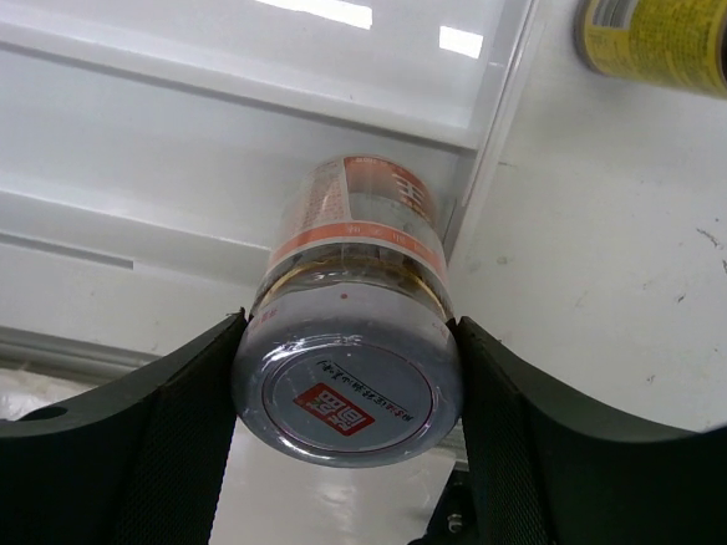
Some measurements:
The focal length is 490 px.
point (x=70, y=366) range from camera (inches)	12.1
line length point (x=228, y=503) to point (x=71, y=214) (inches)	9.0
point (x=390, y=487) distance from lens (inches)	13.1
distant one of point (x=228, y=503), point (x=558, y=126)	point (x=228, y=503)
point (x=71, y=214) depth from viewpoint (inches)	9.6
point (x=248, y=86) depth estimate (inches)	8.4
